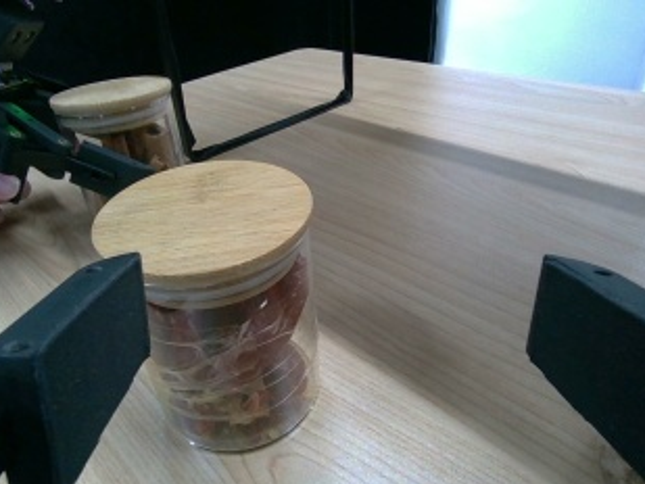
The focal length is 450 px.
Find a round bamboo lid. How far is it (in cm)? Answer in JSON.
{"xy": [211, 218], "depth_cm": 13.4}
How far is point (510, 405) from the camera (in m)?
0.171
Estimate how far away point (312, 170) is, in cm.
35.0
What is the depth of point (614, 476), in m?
0.146
